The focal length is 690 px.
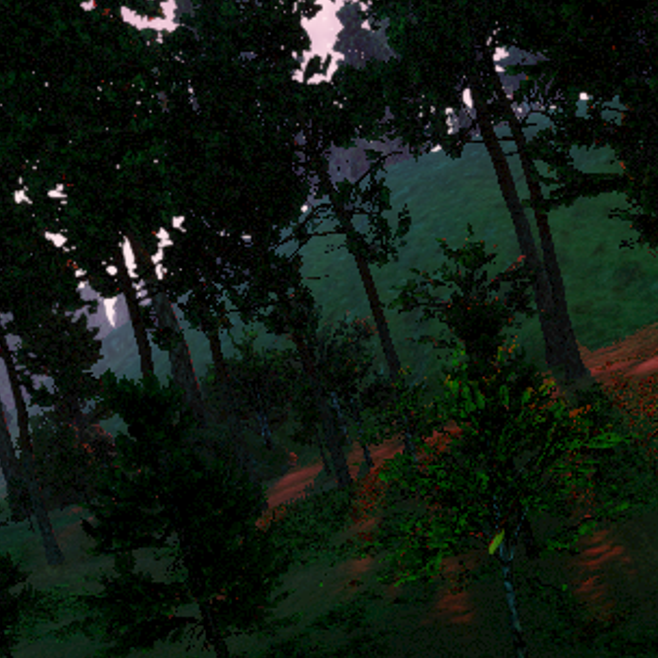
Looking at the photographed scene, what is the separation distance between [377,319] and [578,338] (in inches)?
574

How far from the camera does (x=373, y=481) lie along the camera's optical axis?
3432 cm

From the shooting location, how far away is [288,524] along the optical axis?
3336 cm

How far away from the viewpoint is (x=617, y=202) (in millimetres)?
63120

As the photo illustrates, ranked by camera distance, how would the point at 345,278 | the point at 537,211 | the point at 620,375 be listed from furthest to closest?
the point at 345,278
the point at 537,211
the point at 620,375

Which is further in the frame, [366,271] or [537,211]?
[366,271]

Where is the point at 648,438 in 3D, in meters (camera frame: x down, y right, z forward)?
(4.36, 12.88, 26.06)

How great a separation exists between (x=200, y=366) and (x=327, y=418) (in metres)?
47.2

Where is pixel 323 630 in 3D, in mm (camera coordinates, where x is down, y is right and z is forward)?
(9360, -137, 20459)

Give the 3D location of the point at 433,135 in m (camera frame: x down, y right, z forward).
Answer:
(-11.70, 6.85, 44.93)

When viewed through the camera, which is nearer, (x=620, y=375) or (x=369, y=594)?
(x=369, y=594)

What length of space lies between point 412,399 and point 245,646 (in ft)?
43.8

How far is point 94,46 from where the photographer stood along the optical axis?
110ft

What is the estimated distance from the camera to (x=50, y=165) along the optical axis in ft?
111

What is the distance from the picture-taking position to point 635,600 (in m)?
17.4

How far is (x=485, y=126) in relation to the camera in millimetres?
42662

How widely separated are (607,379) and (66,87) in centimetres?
2779

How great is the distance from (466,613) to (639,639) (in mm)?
5275

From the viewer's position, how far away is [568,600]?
18500mm

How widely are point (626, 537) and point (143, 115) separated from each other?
2849 centimetres

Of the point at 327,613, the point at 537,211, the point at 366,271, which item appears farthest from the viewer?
the point at 366,271

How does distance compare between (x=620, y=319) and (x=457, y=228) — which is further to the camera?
(x=457, y=228)

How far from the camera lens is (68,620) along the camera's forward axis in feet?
103
